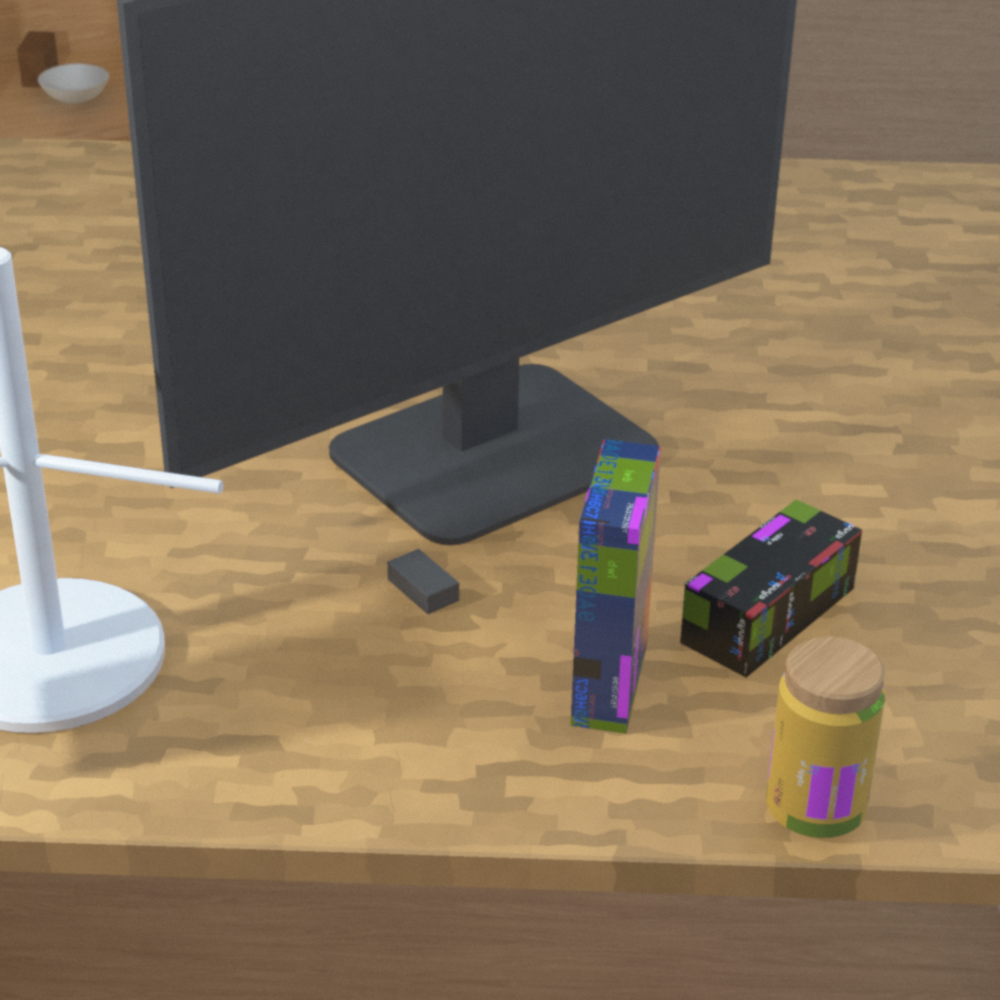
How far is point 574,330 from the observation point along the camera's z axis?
5.069ft

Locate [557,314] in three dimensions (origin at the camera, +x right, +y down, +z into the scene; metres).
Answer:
(0.044, -0.142, 1.524)

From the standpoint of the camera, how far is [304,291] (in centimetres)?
136.1

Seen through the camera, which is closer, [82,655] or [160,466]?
[82,655]

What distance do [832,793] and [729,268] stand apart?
0.566m

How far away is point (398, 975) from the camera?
2.047 metres

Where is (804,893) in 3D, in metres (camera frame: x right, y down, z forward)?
(0.185, 0.239, 1.213)

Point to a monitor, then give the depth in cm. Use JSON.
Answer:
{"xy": [435, 223], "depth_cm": 140.5}

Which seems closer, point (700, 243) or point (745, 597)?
point (745, 597)

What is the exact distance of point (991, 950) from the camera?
2085 mm

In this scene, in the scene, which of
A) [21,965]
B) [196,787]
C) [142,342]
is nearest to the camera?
[196,787]

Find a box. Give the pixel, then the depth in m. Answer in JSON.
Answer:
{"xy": [614, 585], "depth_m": 1.228}

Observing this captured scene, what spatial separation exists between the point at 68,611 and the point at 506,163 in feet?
1.440

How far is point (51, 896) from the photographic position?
2.131 meters

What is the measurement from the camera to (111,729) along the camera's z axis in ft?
4.237

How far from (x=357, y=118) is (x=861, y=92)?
277.1 cm

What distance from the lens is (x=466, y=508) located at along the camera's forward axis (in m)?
1.483

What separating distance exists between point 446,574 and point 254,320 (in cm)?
22.3

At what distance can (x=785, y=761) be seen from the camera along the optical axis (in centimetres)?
119.3
